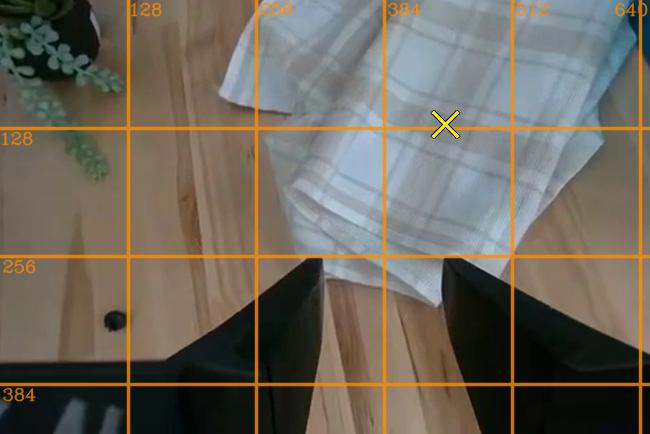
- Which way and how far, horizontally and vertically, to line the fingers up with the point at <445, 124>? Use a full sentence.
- To line the gripper up with the point at <445, 124>, it should move 5.3 cm right and 0.7 cm up.
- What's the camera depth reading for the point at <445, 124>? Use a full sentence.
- From the viewpoint of this photo, the point at <445, 124> is 27.9 cm away.
